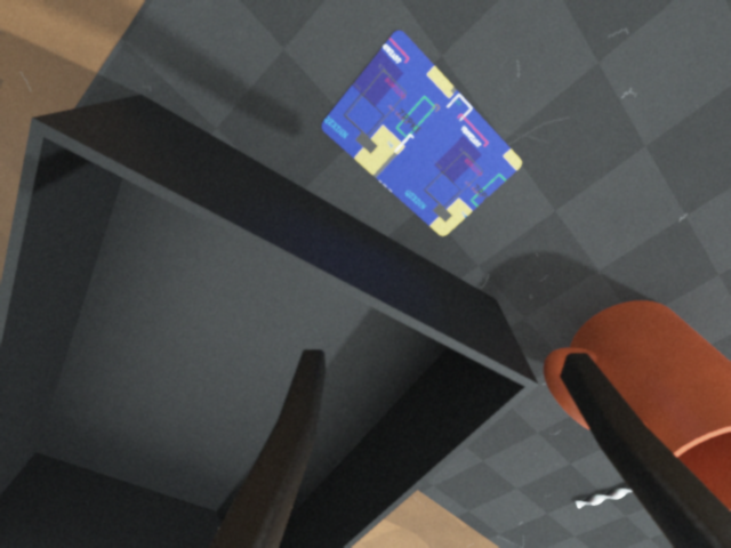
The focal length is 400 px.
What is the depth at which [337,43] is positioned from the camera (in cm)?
17.3

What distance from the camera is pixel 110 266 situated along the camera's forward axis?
225mm

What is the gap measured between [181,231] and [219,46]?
0.093m

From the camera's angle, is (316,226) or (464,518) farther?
(464,518)

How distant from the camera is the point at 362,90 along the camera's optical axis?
181 mm

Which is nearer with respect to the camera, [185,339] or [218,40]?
[218,40]

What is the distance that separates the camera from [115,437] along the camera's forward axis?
29.8 centimetres

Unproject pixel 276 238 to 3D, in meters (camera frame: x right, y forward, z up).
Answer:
(-0.033, 0.150, 0.014)

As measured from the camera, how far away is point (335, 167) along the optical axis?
0.653ft

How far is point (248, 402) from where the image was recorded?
278mm

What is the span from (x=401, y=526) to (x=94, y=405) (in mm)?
274

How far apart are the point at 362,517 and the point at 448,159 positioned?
0.216m

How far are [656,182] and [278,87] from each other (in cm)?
19.2

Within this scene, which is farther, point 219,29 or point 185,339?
point 185,339

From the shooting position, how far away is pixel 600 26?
169 mm

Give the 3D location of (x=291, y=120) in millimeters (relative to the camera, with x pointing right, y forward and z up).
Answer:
(-35, 188, 73)

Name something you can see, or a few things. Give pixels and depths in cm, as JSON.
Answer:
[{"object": "bin", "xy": [215, 340], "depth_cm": 25.1}, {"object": "mug", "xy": [660, 384], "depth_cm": 19.0}, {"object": "card", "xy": [420, 136], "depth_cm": 19.1}]

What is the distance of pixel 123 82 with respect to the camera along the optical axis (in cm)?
18.1
